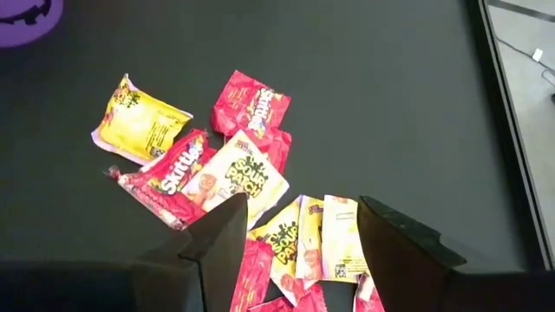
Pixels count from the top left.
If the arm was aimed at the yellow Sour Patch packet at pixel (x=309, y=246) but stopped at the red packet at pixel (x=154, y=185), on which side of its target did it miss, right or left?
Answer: Left
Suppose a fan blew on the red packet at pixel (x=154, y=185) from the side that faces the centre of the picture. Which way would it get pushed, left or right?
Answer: Left
